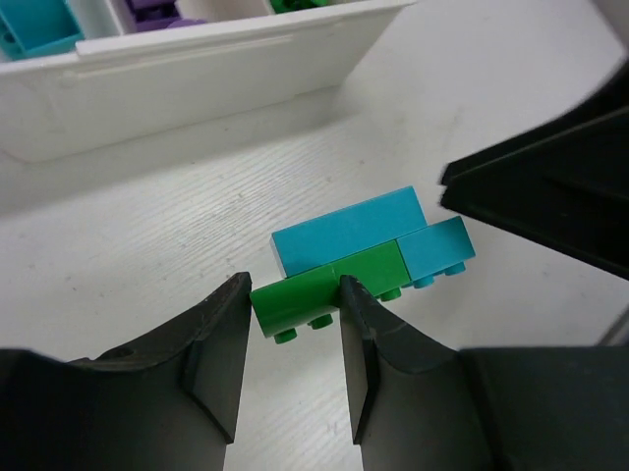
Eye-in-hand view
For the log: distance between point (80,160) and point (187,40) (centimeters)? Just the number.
11.5
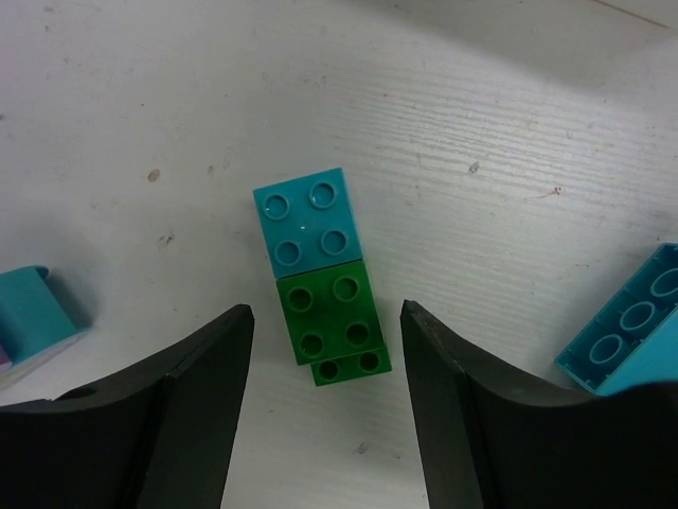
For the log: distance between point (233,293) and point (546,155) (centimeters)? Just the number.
13.6
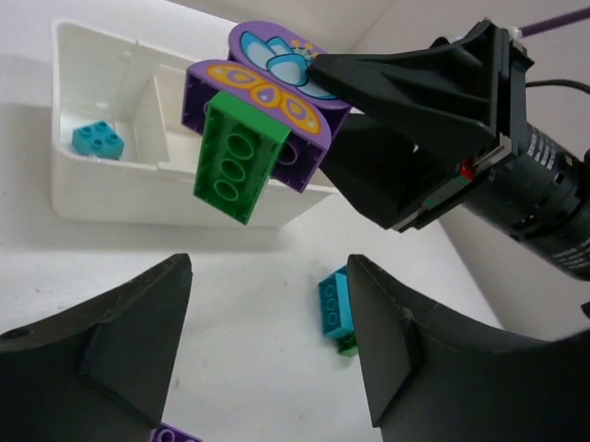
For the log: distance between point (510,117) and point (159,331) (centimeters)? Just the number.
17.3
